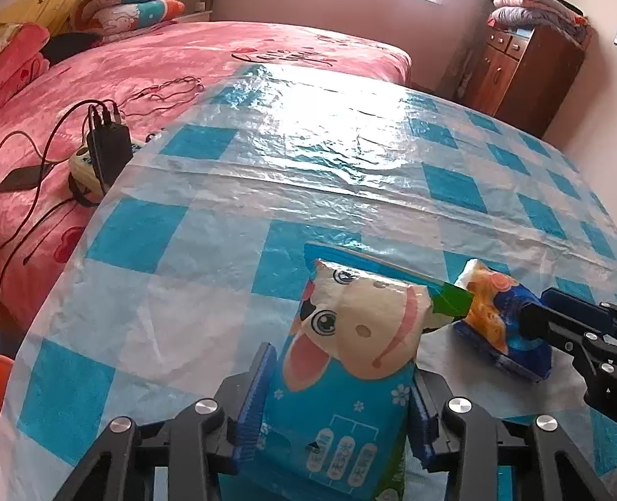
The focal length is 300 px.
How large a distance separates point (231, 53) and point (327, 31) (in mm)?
909

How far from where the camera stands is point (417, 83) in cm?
217.8

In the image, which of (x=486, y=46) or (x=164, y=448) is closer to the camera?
(x=164, y=448)

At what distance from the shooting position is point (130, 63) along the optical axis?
753 millimetres

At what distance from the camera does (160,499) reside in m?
0.081

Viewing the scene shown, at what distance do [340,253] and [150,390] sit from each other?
0.351 ft

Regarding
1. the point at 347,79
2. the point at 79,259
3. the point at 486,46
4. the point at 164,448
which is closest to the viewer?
the point at 164,448

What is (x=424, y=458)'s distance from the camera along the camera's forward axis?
2.43 inches

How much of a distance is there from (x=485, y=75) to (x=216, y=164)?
80.02 inches

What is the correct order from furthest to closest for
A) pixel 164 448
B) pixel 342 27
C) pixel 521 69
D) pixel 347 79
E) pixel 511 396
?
pixel 342 27, pixel 521 69, pixel 347 79, pixel 511 396, pixel 164 448

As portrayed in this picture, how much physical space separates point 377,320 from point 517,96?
5.408ft

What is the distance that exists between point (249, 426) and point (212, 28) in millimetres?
1753

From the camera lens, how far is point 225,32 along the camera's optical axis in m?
1.109

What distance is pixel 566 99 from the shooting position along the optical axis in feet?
3.156

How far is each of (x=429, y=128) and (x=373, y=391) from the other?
1.075ft

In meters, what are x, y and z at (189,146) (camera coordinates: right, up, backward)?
(-0.104, 0.091, -0.238)

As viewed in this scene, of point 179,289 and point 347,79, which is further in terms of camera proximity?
point 347,79

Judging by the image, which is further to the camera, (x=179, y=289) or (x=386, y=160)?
(x=386, y=160)

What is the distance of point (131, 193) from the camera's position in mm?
192

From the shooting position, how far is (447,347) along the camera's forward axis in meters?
0.143

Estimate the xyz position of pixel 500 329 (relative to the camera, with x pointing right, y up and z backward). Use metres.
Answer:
(0.102, -0.041, -0.134)

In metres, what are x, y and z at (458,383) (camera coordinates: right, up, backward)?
(0.076, -0.067, -0.129)

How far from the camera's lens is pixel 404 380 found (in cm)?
8.8
